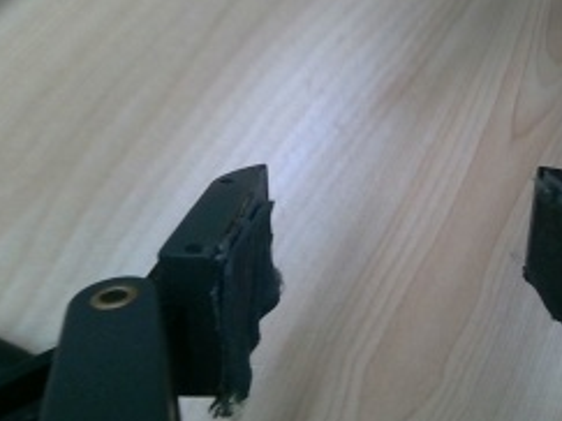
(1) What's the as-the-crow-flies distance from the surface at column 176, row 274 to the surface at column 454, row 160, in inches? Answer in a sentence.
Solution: My estimate is 5.4 inches.
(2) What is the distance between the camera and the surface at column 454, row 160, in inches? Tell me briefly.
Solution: Approximately 7.2 inches.
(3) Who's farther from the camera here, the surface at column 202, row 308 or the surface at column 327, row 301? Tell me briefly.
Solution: Looks like the surface at column 327, row 301.
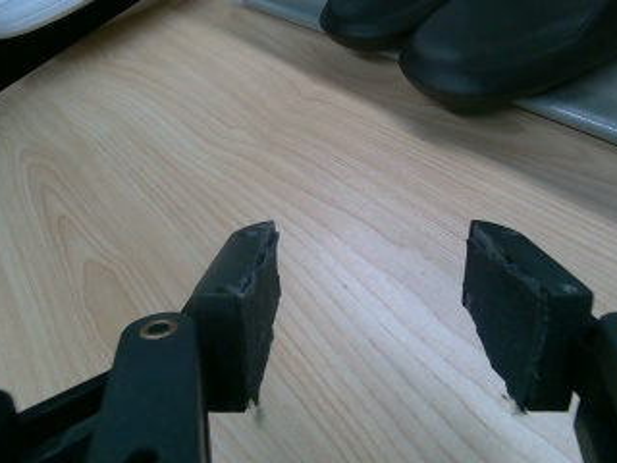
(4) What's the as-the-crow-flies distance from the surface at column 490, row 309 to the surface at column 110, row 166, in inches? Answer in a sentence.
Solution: My estimate is 12.0 inches.
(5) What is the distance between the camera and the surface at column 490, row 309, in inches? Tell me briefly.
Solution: Approximately 3.4 inches.
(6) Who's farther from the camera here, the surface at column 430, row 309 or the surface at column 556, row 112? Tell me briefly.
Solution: Looks like the surface at column 556, row 112.
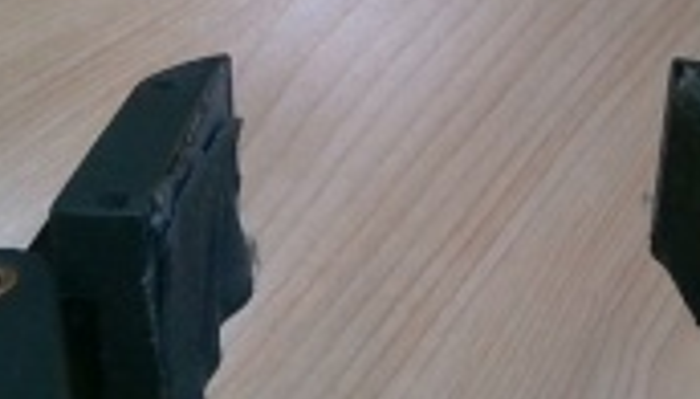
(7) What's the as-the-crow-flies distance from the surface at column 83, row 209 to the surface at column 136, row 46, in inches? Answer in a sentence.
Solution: My estimate is 5.3 inches.
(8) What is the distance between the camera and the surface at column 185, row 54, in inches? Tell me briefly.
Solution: Approximately 8.0 inches.
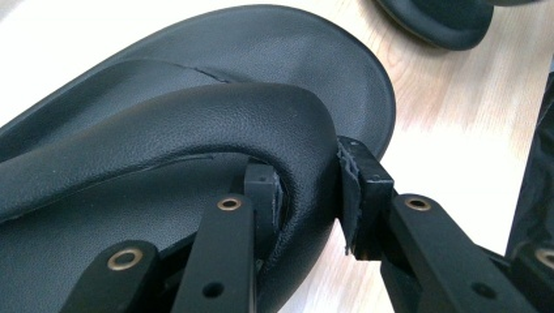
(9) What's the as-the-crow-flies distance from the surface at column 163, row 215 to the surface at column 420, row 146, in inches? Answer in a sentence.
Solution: My estimate is 6.5 inches.
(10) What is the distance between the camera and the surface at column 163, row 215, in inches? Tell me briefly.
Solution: Approximately 4.0 inches.
